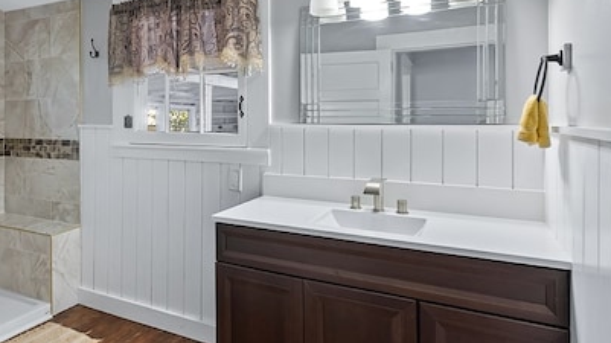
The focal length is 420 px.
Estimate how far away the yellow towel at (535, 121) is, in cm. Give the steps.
Opposite edges: (533, 94), (533, 145)
Physical size ~ 16.1 cm
Apparent size = 145 - 94 = 51 px
Depth = focal length * physical size / apparent size = 420 * 16.1 / 51 = 132.6 cm
